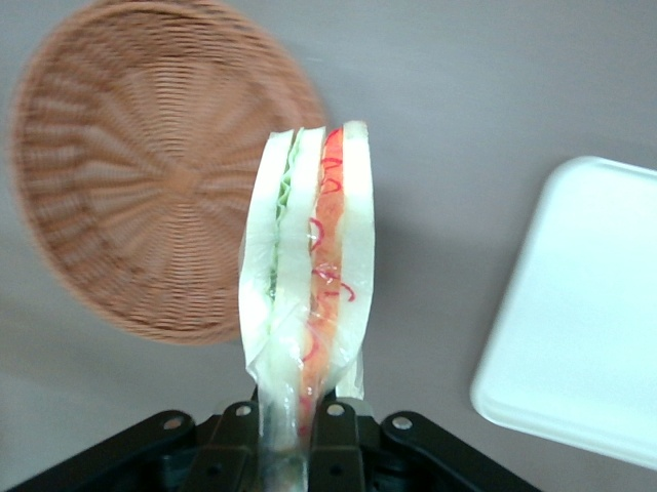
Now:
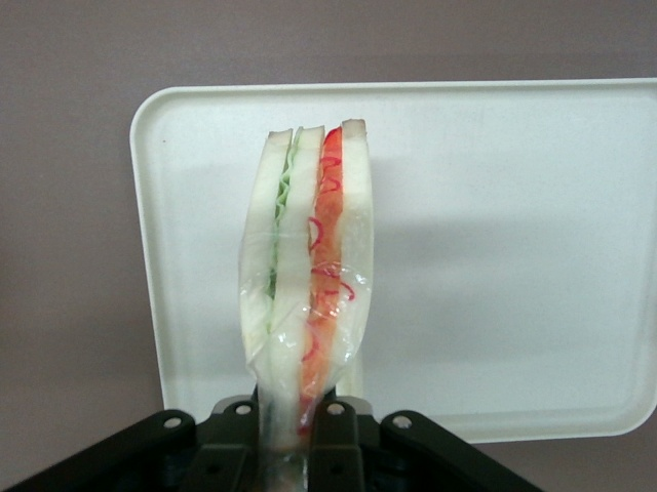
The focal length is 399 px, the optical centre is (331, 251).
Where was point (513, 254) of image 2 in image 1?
out of view
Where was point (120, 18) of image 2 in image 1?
[575, 92]
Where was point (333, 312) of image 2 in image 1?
moved
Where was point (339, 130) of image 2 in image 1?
moved
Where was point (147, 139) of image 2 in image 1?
[553, 183]
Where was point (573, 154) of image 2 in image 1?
out of view
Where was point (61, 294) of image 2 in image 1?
[431, 273]
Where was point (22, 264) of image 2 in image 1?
[414, 244]
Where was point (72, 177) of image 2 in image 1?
[482, 194]
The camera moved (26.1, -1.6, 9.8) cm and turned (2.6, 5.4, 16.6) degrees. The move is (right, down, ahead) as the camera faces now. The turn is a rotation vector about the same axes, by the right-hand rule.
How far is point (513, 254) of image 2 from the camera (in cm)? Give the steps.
Match in image 1: out of view, so can't triangulate
Estimated depth ≈ 29.1 cm
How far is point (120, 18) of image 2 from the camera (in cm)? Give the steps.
Match in image 1: (575, 92)
Lens distortion: small
Corrected for the turn = (575, 92) rotated by (-2.6, -5.4, -16.6) degrees = (474, 66)
Disparity in x = 474 − 120 = 354 px
Pixels from centre = 474 − 331 = 143 px
Depth = (focal length × move right − pixels from centre × move ahead) ÷ disparity = (399 × 26.1 − 143 × 9.8) ÷ 354 = (10413.9 − 1401.4) ÷ 354 = 9012.5 ÷ 354 = 25.5 cm
